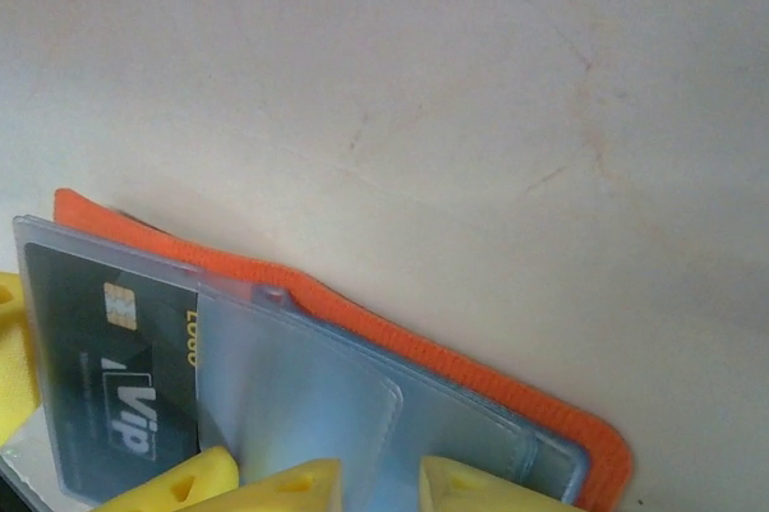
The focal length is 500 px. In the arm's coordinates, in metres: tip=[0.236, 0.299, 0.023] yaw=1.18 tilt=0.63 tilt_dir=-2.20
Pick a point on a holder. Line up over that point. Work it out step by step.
Holder: at (312, 379)
Spot straight below the gripper: (398, 464)
Gap right in the image ≈ -0.020 m
Gap up in the image ≈ 0.014 m
Image right, in the arm's axes = (cos(yaw), sin(yaw)) = (cos(1.18), sin(1.18)) = (0.381, 0.925)
Image up, in the arm's axes = (-sin(yaw), cos(yaw)) = (-0.925, 0.381)
Move = gap right · image right + gap up · image up = -0.020 · (0.381, 0.925) + 0.014 · (-0.925, 0.381) = (-0.021, -0.013) m
Goal = tip + move = (0.236, 0.299) + (-0.021, -0.013) = (0.215, 0.286) m
Distance to move = √((-0.021)² + (-0.013)²) = 0.025 m
Already lined up (within 0.02 m)? 0.025 ≥ 0.02, so no
